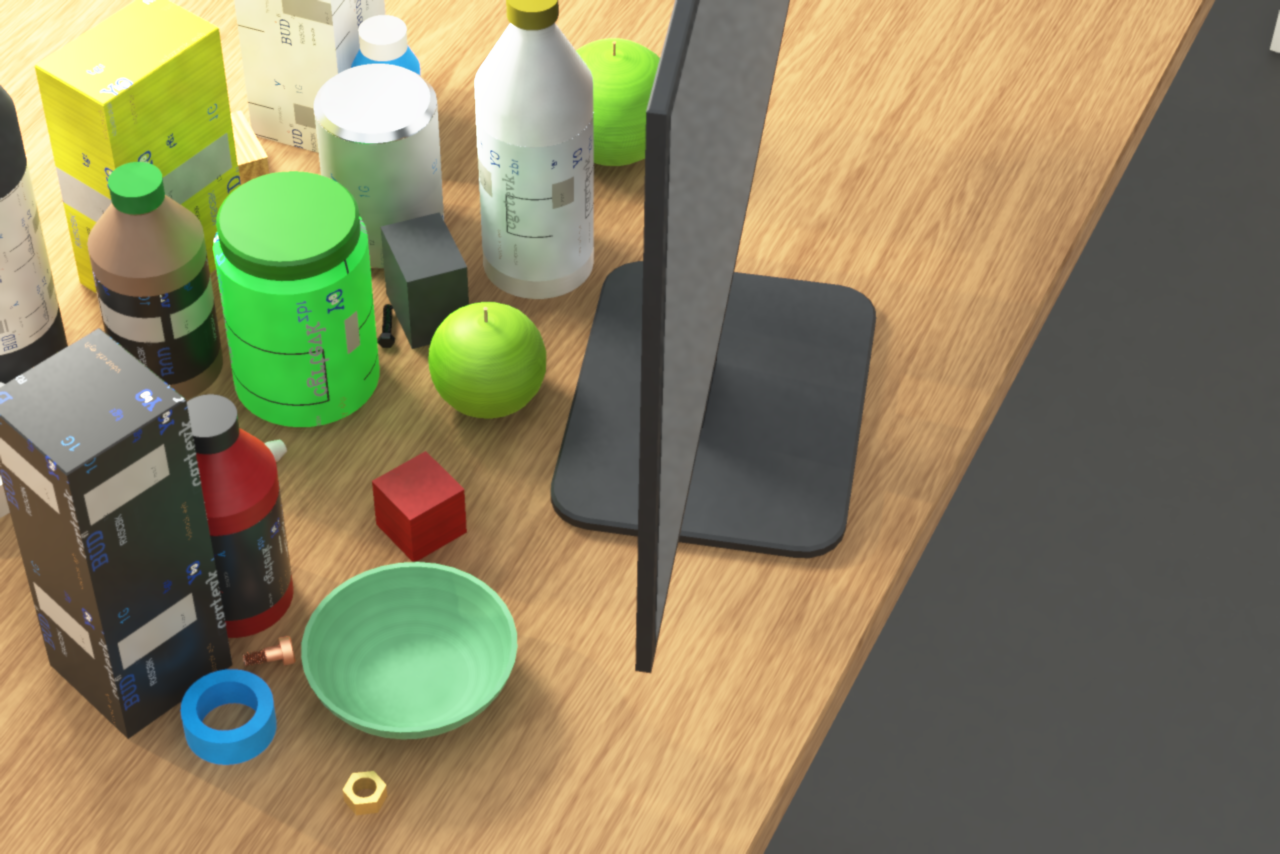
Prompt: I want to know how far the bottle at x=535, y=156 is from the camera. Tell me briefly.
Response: It's roughly 1.43 meters from the lens.

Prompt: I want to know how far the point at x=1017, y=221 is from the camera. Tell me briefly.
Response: It's roughly 1.57 meters from the lens.

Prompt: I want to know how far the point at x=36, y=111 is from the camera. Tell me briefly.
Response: It's roughly 1.64 meters from the lens.

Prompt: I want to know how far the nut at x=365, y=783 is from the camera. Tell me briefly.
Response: It's roughly 1.26 meters from the lens.

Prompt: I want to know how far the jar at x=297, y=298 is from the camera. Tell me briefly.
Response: It's roughly 1.36 meters from the lens.

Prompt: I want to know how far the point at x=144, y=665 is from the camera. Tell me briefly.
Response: It's roughly 1.26 meters from the lens.

